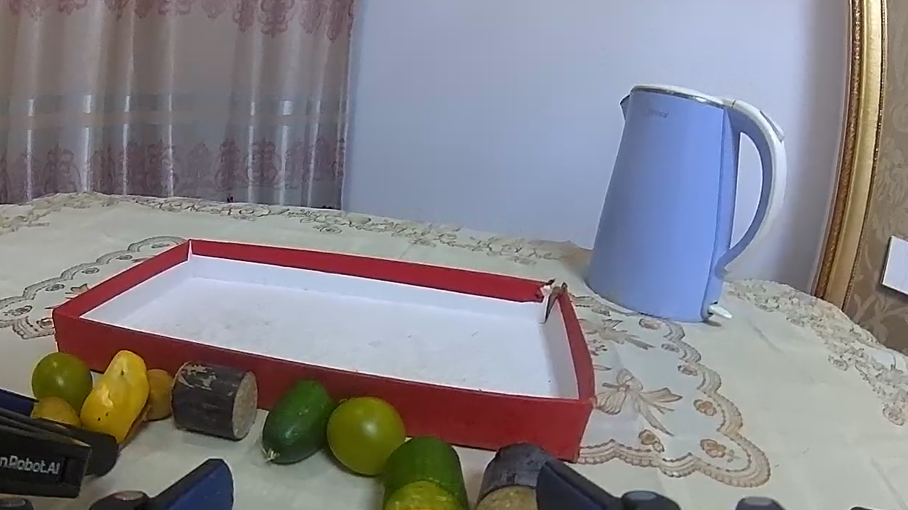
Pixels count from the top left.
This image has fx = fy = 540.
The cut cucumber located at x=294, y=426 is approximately 2.7 centimetres in width.
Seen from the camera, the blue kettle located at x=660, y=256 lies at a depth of 47.9 centimetres.
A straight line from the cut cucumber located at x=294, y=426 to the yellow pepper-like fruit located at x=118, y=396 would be 8.4 centimetres long.
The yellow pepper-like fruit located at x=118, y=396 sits 22.6 centimetres from the camera.
